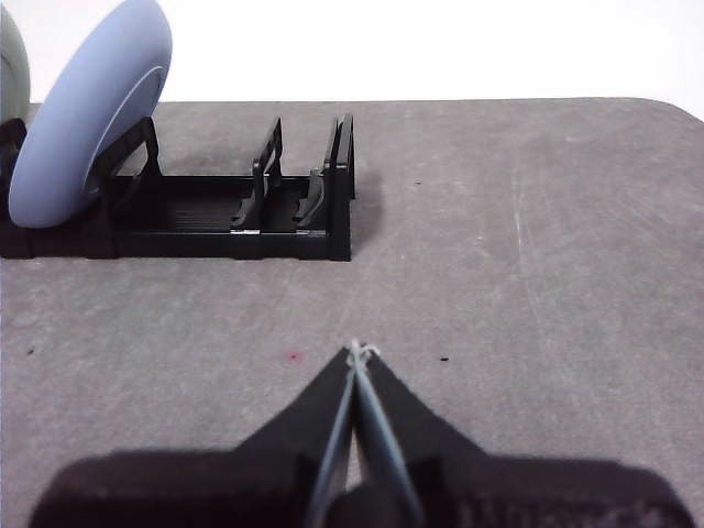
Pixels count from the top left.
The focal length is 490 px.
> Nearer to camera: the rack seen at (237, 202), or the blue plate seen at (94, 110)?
The blue plate is nearer the lens.
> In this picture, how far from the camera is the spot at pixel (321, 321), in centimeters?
It's 32.1 cm away.
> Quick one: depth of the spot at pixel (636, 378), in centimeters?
27.8 cm or so.
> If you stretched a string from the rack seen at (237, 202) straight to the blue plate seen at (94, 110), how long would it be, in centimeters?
Close to 14.9 cm.
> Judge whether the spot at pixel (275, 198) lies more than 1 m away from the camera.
No.
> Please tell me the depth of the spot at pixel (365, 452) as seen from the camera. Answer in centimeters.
It's 10.9 cm away.
